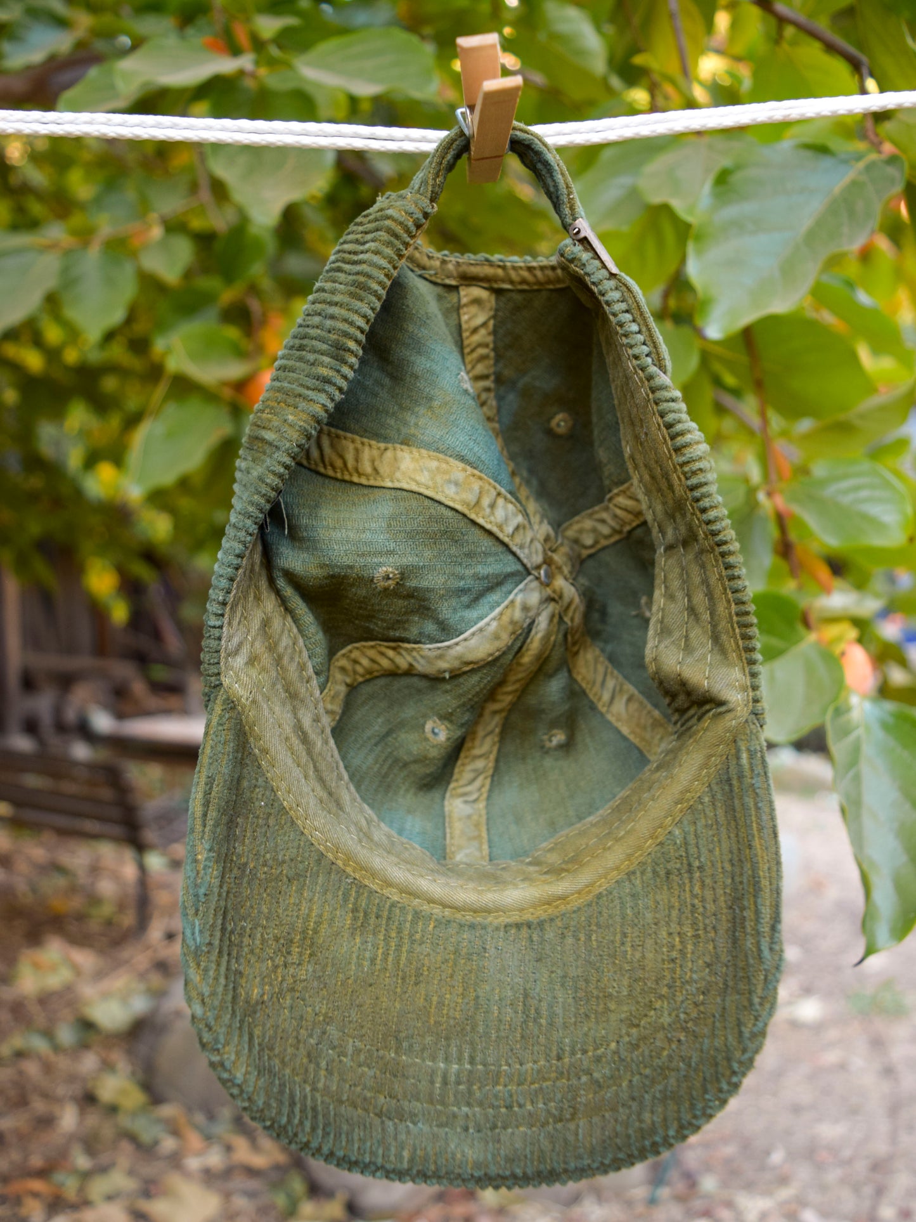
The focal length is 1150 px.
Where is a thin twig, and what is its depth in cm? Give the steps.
Position in the image: (771, 456)
Edges: (747, 326), (795, 581)
Size in pixels = √((795 - 747)² + (581 - 326)²) = 259 px
Real size ≈ 10.4 cm
Depth = focal length · real size / size in pixels = 1150 · 10.4 / 259 = 46.2 cm
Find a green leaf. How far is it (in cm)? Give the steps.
Position in the image: (781, 227)
Edges: (698, 311), (876, 154)
Size in pixels = √((876 - 698)² + (311 - 154)²) = 237 px
Real size ≈ 8.3 cm
Depth = focal length · real size / size in pixels = 1150 · 8.3 / 237 = 40.3 cm
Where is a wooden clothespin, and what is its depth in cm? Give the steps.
Position in the image: (486, 104)
Edges: (482, 34), (490, 181)
Size in pixels = √((490 - 482)² + (181 - 34)²) = 147 px
Real size ≈ 3.9 cm
Depth = focal length · real size / size in pixels = 1150 · 3.9 / 147 = 30.5 cm
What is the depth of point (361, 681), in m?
0.38
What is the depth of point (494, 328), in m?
0.39
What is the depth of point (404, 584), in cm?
37.0
